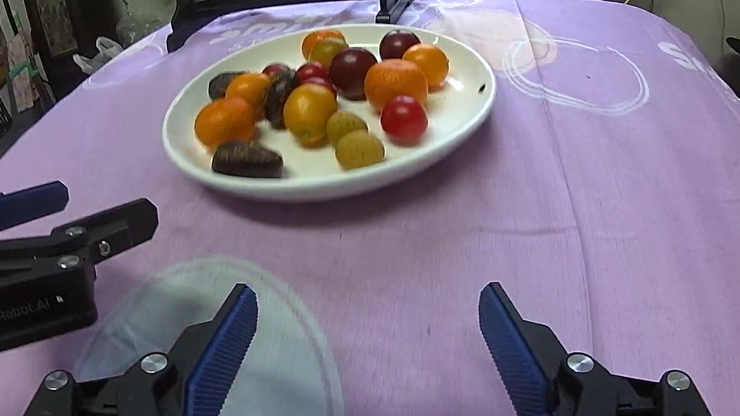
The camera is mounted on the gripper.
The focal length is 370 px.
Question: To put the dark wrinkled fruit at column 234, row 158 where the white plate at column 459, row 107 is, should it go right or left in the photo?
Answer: Right.

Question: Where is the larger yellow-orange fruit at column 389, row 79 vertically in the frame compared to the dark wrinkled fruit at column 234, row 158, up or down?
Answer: Up.

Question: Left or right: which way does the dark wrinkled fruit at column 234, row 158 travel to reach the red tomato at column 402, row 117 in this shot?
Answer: Right.

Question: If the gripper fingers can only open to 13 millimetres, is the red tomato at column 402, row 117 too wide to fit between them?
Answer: Yes.

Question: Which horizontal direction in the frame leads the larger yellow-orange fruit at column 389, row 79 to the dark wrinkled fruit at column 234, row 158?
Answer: Left.

